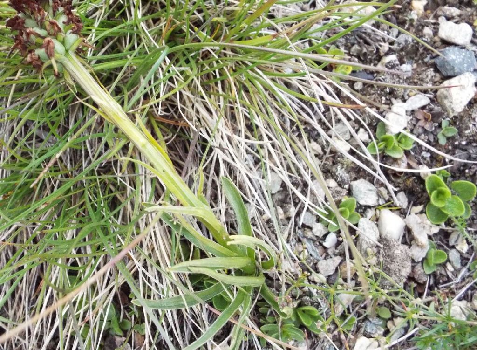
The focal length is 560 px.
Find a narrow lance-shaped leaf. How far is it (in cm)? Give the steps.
Position in the image: (184, 298)
Opposite edges: (134, 304), (229, 286)
Apparent span = sqrt((229 - 134)^2 + (304 - 286)^2) = 97 px
Real span: about 2.8 cm
Depth = focal length * real span / apparent span = 560 * 2.8 / 97 = 16.2 cm
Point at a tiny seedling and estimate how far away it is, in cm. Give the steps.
Position in the image: (289, 323)
Opposite edges: (260, 327), (322, 319)
Apparent span = sqrt((322 - 260)^2 + (327 - 319)^2) = 63 px
Real span: about 2.0 cm
Depth = focal length * real span / apparent span = 560 * 2.0 / 63 = 17.8 cm
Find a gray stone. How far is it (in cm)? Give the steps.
Position in the image: (395, 261)
Opposite edges: (393, 239), (398, 284)
Apparent span = sqrt((398 - 393)^2 + (284 - 239)^2) = 45 px
Real span: about 1.5 cm
Depth = focal length * real span / apparent span = 560 * 1.5 / 45 = 18.7 cm
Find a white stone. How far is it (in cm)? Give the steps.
Position in the image: (366, 235)
Opposite edges: (365, 256), (368, 218)
Apparent span = sqrt((368 - 365)^2 + (256 - 218)^2) = 38 px
Real span: about 1.2 cm
Depth = focal length * real span / apparent span = 560 * 1.2 / 38 = 17.7 cm
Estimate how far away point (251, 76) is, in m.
0.18
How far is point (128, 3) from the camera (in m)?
0.19
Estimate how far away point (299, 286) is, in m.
0.17
